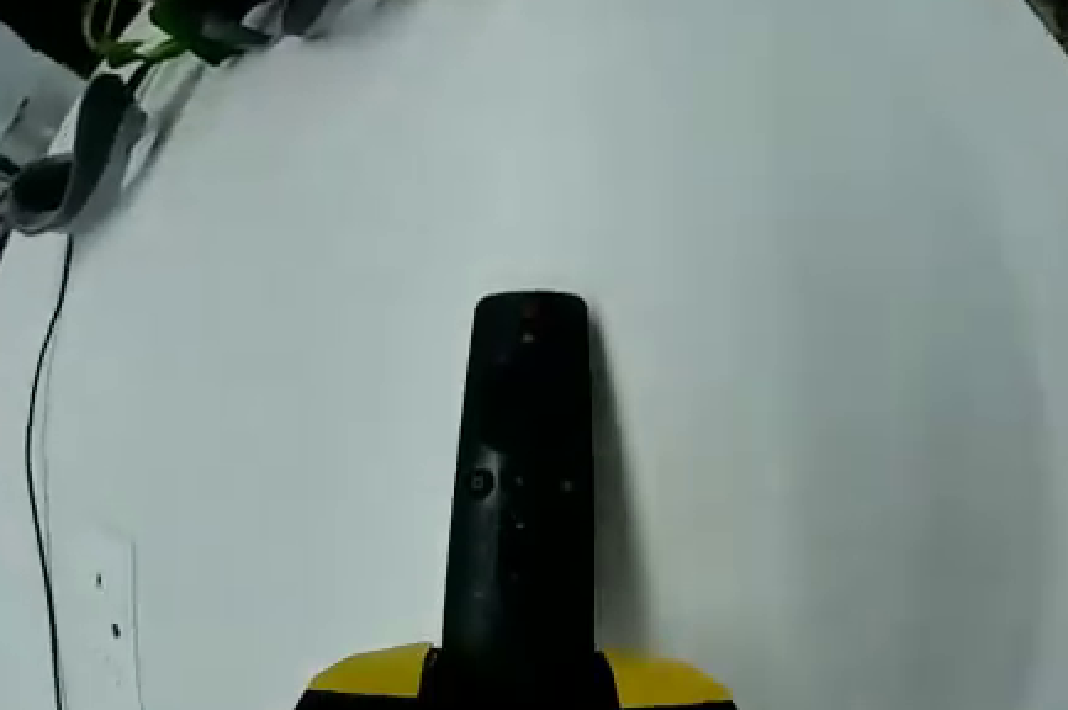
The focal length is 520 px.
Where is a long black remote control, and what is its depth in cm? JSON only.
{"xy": [514, 661], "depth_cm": 10.6}
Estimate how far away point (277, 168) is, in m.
0.249
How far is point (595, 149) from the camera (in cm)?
19.3
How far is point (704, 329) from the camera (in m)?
0.164
